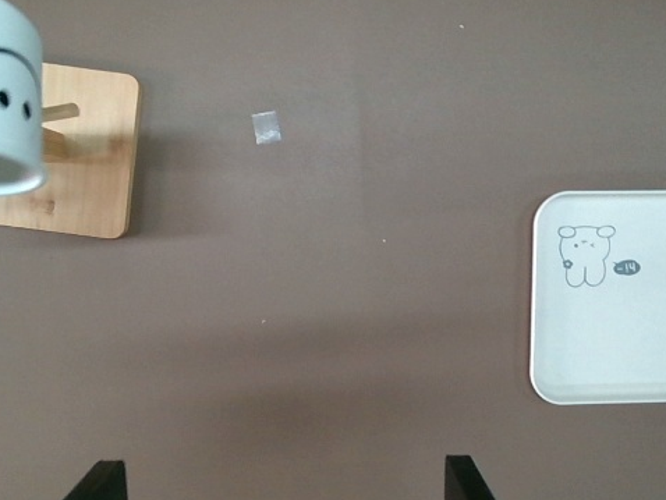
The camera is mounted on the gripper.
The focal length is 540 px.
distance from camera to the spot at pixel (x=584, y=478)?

0.571 meters.

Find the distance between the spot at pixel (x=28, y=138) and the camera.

0.269 meters.

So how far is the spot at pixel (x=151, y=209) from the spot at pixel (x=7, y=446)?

0.290 meters.

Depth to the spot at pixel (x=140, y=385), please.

0.545 meters.

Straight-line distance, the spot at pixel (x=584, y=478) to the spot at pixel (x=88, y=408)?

0.528 meters.

